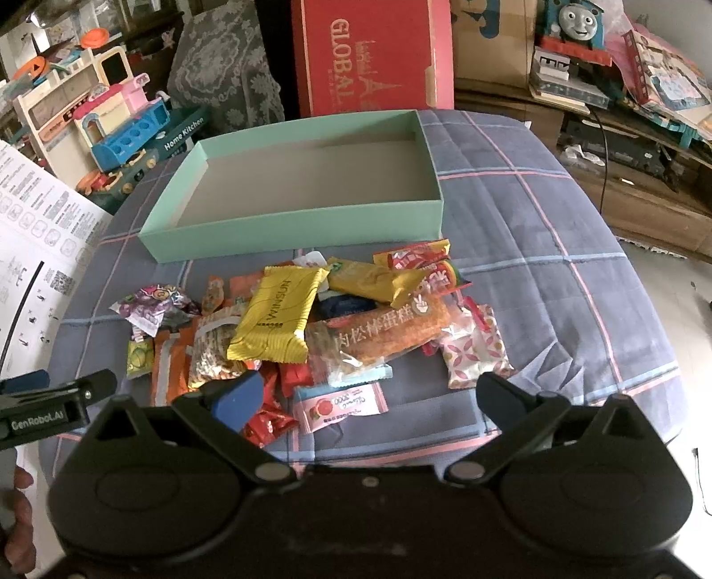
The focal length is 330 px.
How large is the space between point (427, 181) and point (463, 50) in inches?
18.87

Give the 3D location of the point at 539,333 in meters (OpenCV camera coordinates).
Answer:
(0.167, 0.039, 0.292)

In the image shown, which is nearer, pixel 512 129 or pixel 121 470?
pixel 121 470

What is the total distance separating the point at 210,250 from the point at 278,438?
250 mm

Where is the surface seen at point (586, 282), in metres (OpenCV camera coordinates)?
(0.252, -0.013, 0.323)

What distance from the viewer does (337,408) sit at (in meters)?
0.261

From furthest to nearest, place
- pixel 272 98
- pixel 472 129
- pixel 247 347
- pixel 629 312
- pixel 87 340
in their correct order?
pixel 272 98 → pixel 472 129 → pixel 87 340 → pixel 629 312 → pixel 247 347

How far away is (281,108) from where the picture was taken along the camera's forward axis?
0.906m

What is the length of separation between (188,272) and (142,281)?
84 mm

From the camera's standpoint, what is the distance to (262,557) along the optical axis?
34mm

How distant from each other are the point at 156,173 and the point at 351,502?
74.6cm

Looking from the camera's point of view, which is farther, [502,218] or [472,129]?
[472,129]

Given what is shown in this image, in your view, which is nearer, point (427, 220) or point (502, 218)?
point (427, 220)

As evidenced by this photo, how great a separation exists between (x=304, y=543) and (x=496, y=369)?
25.9cm

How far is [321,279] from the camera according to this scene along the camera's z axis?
0.311 m

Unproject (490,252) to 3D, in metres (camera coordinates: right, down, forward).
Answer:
(0.138, -0.047, 0.356)

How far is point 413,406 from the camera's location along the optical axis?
0.267m

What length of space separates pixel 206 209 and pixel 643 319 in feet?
2.013

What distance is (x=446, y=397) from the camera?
0.268m

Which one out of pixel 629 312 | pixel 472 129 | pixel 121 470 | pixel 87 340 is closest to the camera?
pixel 121 470

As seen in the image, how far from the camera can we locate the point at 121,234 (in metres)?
0.455

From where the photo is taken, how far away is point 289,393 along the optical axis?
275 mm

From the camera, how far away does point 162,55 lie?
0.869 m
